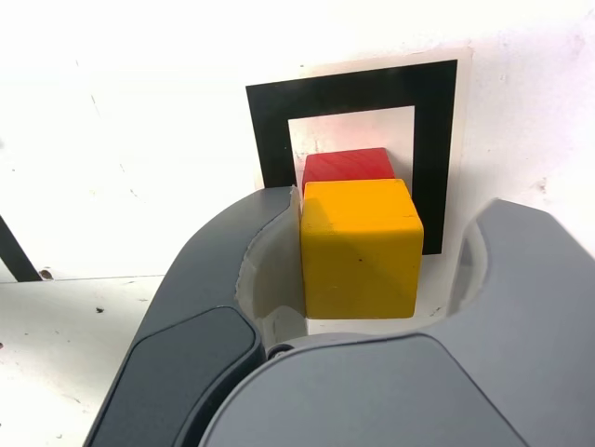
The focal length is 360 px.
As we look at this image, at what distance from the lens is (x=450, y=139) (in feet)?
0.590

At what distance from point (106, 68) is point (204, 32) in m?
0.053

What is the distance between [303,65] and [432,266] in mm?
138

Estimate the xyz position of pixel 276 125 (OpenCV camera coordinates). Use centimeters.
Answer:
(-0.9, -5.0, 18.3)

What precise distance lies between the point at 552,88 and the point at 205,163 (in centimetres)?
17.2

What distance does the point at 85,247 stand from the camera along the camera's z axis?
0.764 feet

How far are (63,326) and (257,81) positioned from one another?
0.783 ft

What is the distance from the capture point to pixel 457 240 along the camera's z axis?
210 millimetres

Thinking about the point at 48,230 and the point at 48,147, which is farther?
the point at 48,230

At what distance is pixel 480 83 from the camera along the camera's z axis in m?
0.166

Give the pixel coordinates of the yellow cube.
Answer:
(358, 248)

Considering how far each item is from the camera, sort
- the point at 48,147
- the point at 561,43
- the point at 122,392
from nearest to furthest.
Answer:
the point at 122,392 → the point at 561,43 → the point at 48,147

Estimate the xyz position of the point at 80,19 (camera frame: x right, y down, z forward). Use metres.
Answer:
(-0.098, -0.094, 0.165)

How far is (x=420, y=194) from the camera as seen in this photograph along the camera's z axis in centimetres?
19.6

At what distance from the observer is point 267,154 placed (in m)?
0.191

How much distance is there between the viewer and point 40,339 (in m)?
0.285

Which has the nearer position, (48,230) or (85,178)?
(85,178)

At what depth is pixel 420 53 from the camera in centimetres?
16.1
